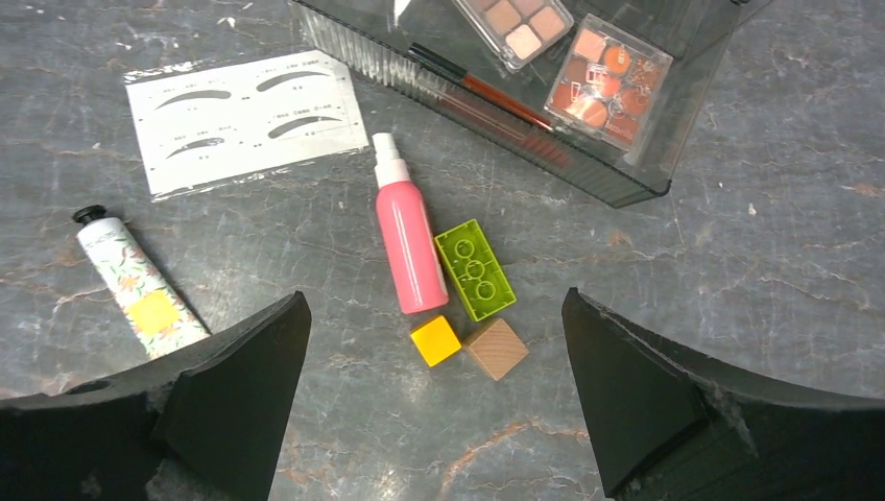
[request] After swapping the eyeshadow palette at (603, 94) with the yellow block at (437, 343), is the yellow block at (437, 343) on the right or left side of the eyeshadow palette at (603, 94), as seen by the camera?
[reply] right
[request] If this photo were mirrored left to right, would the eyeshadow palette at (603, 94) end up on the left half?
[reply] yes
